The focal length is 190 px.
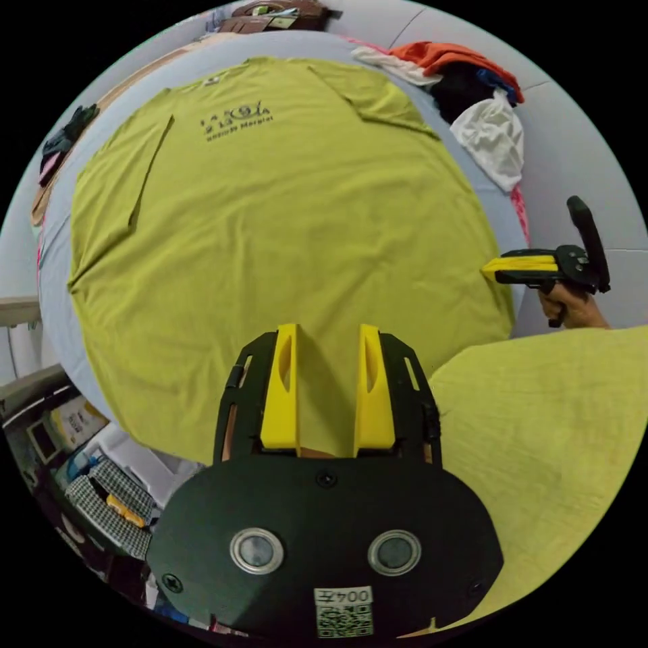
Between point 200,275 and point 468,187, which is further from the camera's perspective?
point 468,187

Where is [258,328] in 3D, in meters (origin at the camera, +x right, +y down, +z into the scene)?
(-0.079, -0.003, 0.204)

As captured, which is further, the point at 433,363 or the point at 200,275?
the point at 433,363

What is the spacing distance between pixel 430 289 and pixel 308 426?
251 millimetres

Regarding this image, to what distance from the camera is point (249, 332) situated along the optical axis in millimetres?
202

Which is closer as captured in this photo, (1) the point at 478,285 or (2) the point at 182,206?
(2) the point at 182,206

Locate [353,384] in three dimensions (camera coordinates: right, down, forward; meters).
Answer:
(0.032, 0.068, 0.233)

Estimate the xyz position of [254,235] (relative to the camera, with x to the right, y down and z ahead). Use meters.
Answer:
(-0.085, -0.110, 0.192)

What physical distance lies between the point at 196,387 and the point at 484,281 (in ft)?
1.558

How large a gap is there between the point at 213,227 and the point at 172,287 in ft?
0.285

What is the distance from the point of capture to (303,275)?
0.685 feet

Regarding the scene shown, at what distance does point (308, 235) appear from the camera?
20.5 cm

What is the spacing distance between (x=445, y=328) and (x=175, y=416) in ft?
1.323

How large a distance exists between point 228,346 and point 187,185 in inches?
8.86

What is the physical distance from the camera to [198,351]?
0.626ft

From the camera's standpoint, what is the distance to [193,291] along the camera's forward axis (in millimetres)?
183

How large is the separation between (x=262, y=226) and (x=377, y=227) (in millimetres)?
144

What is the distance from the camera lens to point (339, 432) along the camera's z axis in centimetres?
23.6

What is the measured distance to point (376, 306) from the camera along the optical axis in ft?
0.750

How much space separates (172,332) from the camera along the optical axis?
0.181 metres

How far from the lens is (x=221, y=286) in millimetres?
190
